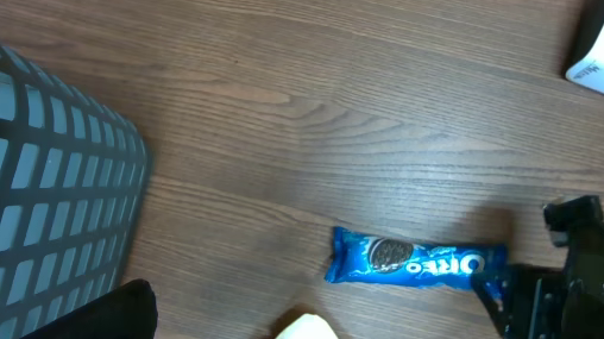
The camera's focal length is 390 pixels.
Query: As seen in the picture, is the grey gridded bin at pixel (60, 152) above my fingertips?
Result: Yes.
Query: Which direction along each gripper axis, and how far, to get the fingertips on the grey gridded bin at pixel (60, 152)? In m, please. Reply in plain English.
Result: In the gripper frame, the offset from the fingertips to the grey gridded bin at pixel (60, 152) is 0.183 m to the left, 0.025 m down and 0.147 m forward.
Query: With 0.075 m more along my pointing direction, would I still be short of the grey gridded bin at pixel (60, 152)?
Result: yes
